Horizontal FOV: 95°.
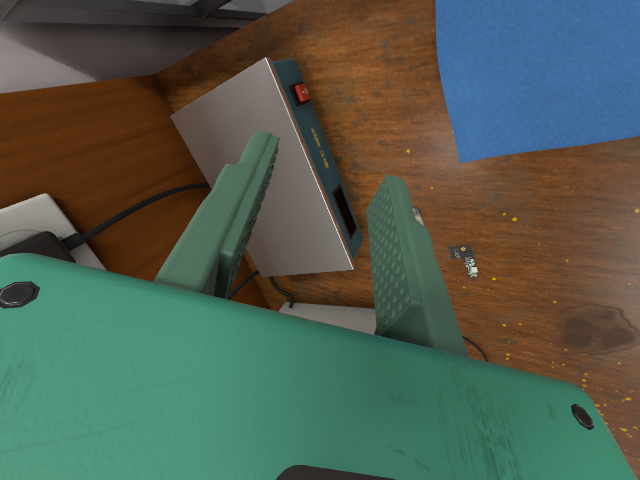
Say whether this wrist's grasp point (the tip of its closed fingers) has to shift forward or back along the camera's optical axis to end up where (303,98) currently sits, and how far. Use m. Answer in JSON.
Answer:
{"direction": "forward", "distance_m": 0.112}

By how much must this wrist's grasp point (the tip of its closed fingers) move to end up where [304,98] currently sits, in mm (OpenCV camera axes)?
(-17, -87, 114)

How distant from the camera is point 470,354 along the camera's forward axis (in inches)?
15.02

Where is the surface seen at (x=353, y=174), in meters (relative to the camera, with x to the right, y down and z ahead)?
(0.036, -0.070, 0.312)

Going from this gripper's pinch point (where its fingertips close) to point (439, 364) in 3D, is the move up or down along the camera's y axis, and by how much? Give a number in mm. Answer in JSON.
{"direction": "down", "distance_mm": 58}

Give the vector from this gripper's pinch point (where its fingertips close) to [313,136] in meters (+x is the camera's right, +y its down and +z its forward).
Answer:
(-0.010, -0.061, 0.133)

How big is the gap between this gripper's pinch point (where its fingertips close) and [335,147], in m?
0.17

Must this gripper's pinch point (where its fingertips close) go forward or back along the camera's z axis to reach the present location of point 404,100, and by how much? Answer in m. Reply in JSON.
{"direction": "forward", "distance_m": 0.114}

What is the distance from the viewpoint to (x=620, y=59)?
0.630 feet

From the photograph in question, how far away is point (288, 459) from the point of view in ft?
0.12

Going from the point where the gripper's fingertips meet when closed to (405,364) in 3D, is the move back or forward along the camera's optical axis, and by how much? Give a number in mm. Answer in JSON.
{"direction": "back", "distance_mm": 91}

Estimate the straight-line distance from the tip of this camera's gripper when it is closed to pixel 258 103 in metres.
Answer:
0.14

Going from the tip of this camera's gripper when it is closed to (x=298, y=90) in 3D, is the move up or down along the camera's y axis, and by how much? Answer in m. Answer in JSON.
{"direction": "up", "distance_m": 0.092}

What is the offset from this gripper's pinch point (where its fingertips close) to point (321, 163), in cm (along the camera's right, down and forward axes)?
(-0.2, -3.7, 13.9)

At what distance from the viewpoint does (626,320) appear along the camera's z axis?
27.9 centimetres

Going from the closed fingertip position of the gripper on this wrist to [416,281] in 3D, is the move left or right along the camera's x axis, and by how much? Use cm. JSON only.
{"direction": "right", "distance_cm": 2.5}

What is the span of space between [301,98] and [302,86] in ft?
0.04

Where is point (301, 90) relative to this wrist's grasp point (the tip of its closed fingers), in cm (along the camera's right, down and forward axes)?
(-2.0, -9.3, 11.1)

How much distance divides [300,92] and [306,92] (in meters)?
0.01
